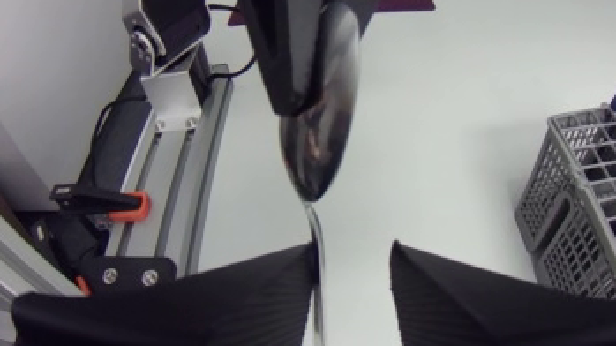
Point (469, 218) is 0.000 m above the work surface.
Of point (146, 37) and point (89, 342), point (89, 342) is higher.
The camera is 0.307 m above the work surface.
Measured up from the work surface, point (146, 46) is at 0.138 m.
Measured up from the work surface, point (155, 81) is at 0.090 m.
